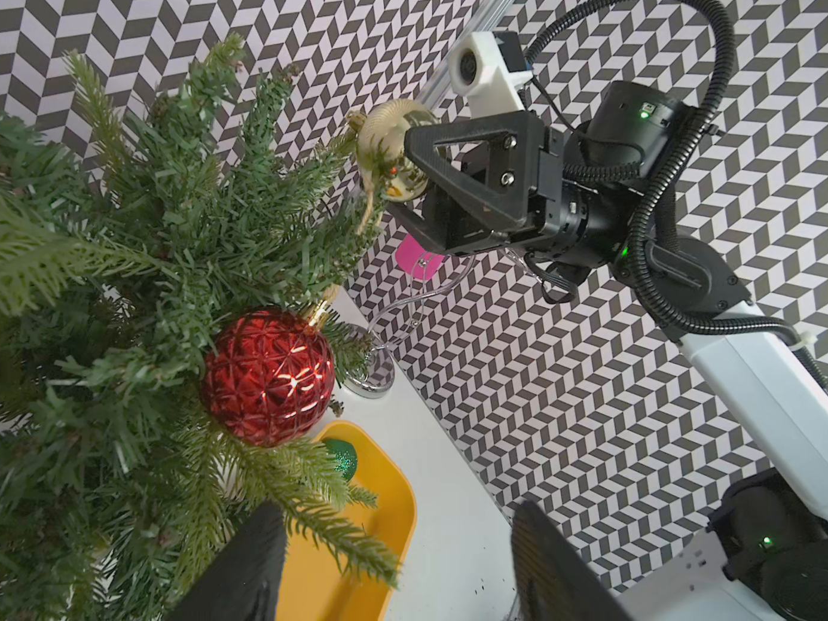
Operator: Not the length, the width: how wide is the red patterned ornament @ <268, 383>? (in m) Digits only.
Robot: 0.050
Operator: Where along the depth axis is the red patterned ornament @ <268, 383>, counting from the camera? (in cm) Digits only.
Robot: 15.0
